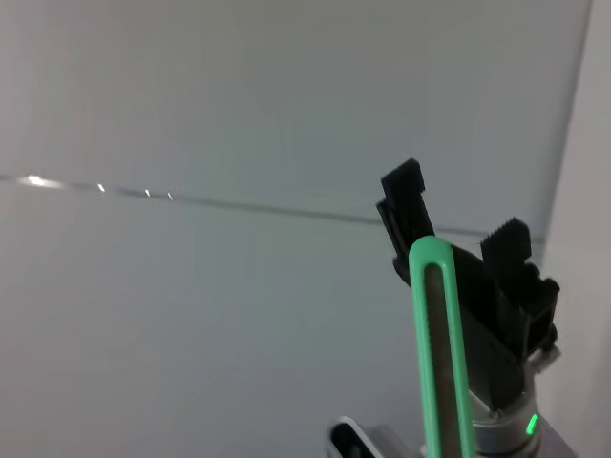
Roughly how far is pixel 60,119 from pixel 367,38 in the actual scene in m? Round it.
0.39
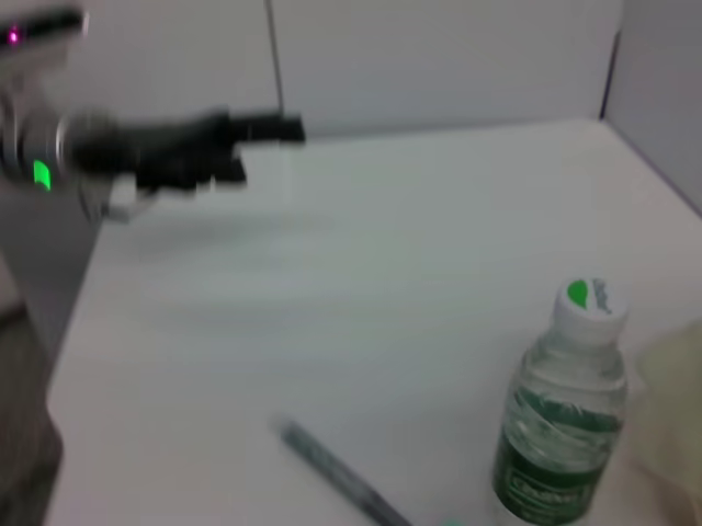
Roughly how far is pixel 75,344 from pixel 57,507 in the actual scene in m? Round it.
0.15
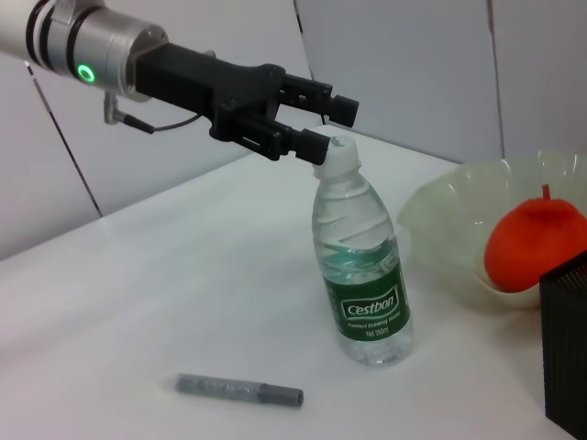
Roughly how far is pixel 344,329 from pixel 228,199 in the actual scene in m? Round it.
0.40
